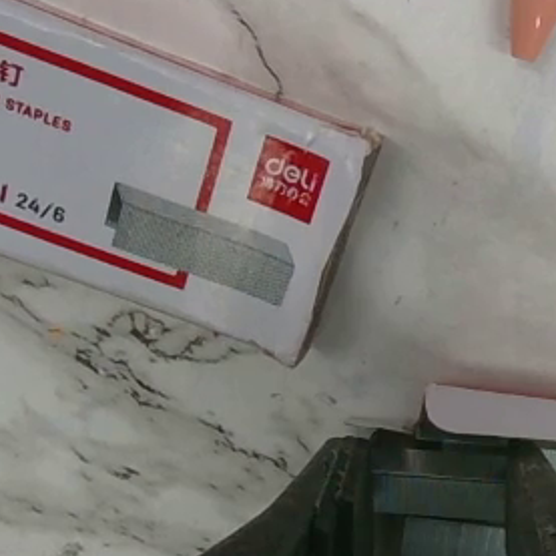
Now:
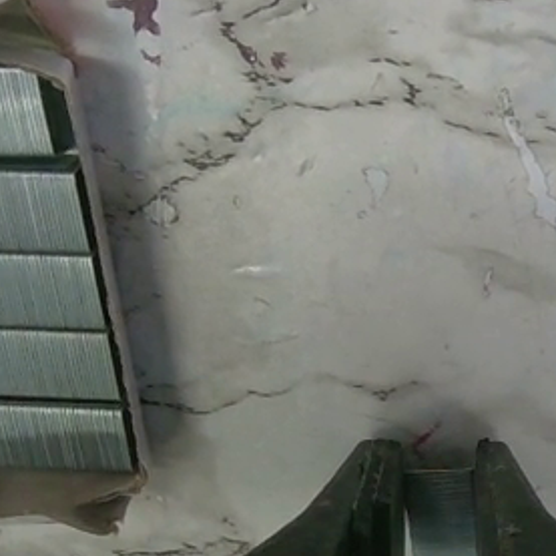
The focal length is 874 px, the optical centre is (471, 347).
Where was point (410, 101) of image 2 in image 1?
out of view
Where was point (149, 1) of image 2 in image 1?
out of view
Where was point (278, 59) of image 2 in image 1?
out of view
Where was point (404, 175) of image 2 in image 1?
out of view
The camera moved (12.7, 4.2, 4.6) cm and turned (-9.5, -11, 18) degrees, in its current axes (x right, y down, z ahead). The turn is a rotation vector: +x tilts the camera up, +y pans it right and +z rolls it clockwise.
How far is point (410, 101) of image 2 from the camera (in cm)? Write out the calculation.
Match in image 1: out of view, so can't triangulate
Depth by eye ≈ 12.1 cm
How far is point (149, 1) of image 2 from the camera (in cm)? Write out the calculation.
Match in image 1: out of view, so can't triangulate
Depth by eye ≈ 11.5 cm
